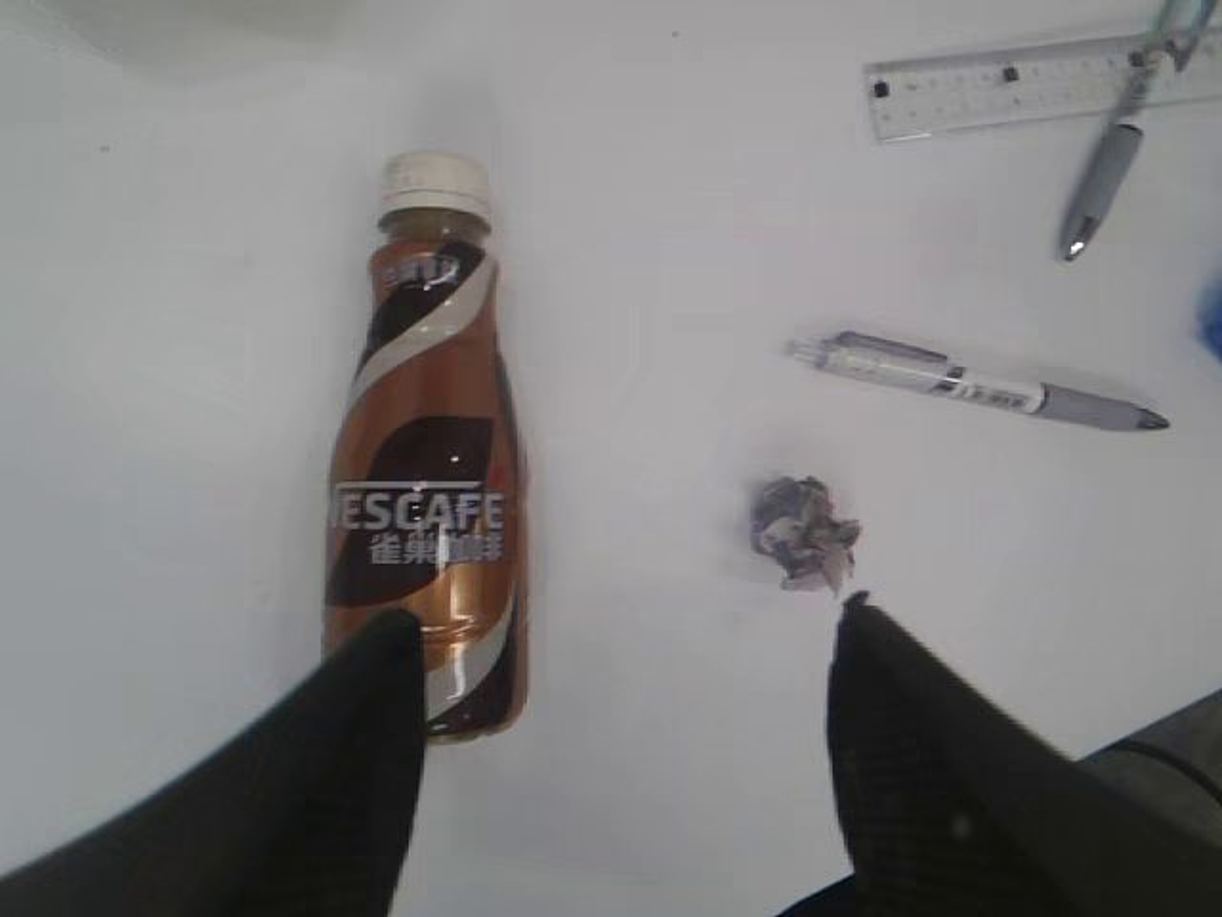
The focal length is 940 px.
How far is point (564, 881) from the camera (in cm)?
30.5
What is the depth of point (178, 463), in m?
0.291
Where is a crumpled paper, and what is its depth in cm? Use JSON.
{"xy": [802, 533], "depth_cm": 30.5}
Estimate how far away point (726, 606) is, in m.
0.322
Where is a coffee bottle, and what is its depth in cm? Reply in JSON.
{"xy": [430, 537], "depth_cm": 24.8}
